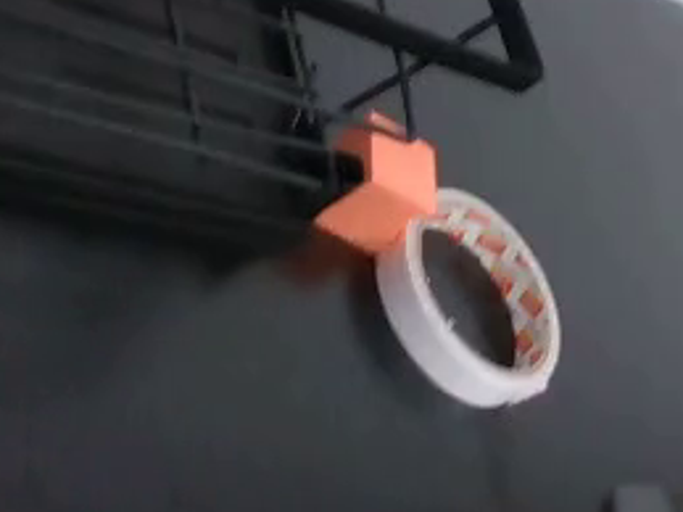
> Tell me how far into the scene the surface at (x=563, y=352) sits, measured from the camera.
71.2 centimeters.
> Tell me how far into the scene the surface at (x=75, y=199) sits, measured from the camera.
55.5 centimeters.
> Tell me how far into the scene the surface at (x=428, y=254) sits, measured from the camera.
67.8 centimeters.
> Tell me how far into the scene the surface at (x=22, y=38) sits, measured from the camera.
57.3 centimeters.
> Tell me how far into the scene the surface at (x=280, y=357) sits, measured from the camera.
59.0 centimeters.
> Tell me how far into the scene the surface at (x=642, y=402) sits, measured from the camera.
73.4 centimeters.
